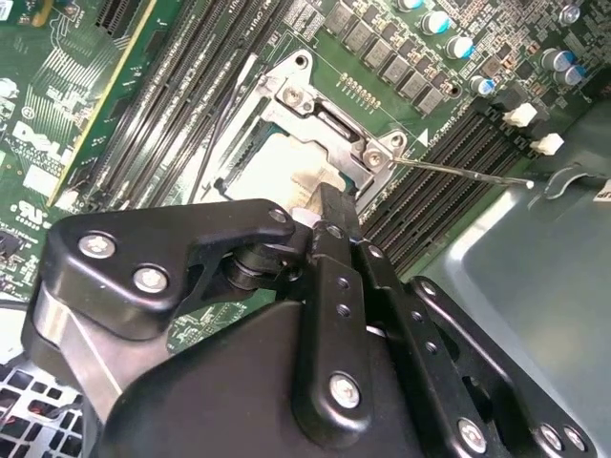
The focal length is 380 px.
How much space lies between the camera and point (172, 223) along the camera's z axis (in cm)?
8.6

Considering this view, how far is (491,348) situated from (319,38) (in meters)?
0.132

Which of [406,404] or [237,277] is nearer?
[406,404]

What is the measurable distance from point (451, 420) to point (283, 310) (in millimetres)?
39

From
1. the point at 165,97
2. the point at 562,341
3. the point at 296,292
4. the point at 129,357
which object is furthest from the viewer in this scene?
the point at 165,97

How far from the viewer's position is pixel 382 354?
8.7 centimetres

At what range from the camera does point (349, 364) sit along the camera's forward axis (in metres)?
0.069

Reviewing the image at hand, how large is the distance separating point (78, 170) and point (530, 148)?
199 mm

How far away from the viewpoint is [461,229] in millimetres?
202

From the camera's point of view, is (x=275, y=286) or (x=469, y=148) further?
(x=469, y=148)

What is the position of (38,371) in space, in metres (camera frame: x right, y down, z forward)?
(-0.175, 0.096, 0.247)

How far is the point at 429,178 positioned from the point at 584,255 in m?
0.072

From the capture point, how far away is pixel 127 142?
16.9cm

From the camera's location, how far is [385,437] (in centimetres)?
6.6

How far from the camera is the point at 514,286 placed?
0.540 ft

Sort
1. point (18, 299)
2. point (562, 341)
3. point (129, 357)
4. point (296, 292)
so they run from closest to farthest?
point (129, 357) → point (296, 292) → point (562, 341) → point (18, 299)

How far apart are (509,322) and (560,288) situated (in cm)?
2.4

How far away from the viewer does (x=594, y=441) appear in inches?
4.40

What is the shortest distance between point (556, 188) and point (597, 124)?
3.5cm

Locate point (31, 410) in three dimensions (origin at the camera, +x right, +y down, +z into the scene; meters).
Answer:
(-0.169, 0.114, 0.232)

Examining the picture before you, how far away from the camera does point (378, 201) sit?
0.192 metres

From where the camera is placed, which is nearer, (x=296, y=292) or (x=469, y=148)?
(x=296, y=292)

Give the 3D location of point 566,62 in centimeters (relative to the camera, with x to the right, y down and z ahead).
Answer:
(11.1, -7.0, 15.8)
